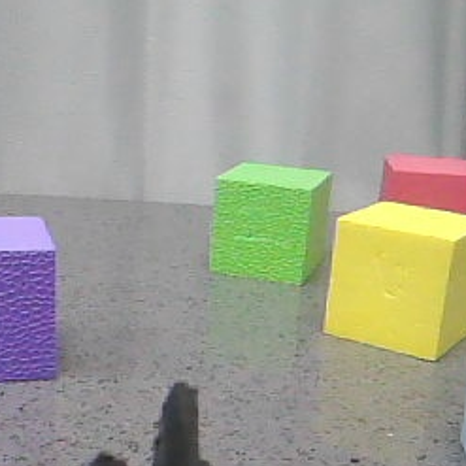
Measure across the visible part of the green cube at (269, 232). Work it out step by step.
True span ≈ 7.2 cm
Endpoints: (265, 279), (277, 166)
Span in the image = √((277 - 265)² + (279 - 166)²) = 114 px
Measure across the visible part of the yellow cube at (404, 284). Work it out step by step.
True span ≈ 7.6 cm
Endpoints: (394, 349), (417, 208)
Span in the image = √((417 - 394)² + (349 - 208)²) = 143 px
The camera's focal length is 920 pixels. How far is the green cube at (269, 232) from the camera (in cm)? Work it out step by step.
Distance from the camera = focal length × true span / span in the image = 920 × 7.2 / 114 = 58.1 cm
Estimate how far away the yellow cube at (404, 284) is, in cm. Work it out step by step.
Distance from the camera = focal length × true span / span in the image = 920 × 7.6 / 143 = 48.9 cm
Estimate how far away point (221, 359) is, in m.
0.45
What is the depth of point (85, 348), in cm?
45.1
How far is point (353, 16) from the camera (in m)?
0.71
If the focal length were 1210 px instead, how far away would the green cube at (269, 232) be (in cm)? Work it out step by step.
Distance from the camera = focal length × true span / span in the image = 1210 × 7.2 / 114 = 76.4 cm
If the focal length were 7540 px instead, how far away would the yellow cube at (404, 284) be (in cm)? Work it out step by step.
Distance from the camera = focal length × true span / span in the image = 7540 × 7.6 / 143 = 400.7 cm
